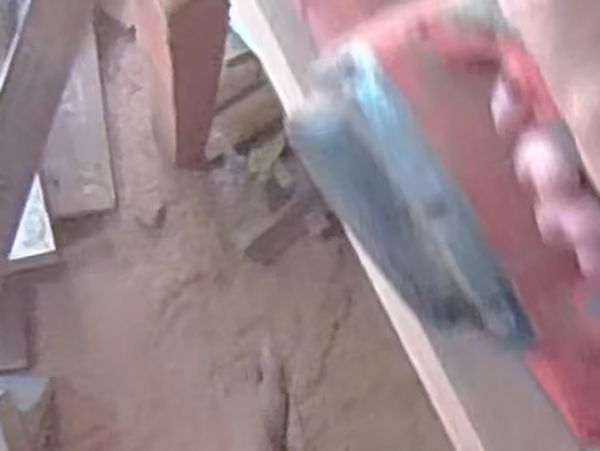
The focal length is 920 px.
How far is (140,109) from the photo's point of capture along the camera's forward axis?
1241mm

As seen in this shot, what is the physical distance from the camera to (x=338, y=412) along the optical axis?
1.215m

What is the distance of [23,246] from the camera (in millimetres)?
1120

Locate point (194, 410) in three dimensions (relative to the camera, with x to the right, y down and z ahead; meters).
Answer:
(-0.144, 0.253, 1.230)

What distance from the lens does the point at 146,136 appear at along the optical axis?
124.9 centimetres

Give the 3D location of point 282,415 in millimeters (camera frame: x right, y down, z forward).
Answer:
(-23, 254, 1216)

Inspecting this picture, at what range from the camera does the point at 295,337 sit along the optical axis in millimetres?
1223

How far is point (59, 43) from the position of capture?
0.439 metres

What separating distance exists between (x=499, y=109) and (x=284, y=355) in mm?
916

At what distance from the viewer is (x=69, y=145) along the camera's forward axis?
3.968 feet

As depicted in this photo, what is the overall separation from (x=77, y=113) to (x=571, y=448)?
0.932m

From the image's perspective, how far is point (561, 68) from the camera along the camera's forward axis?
0.282 meters

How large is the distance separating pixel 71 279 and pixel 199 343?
19.6 centimetres

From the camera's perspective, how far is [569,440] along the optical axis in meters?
0.426

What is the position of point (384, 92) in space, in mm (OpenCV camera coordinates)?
(32, -51, 368)

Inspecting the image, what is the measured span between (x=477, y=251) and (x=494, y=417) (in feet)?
0.329
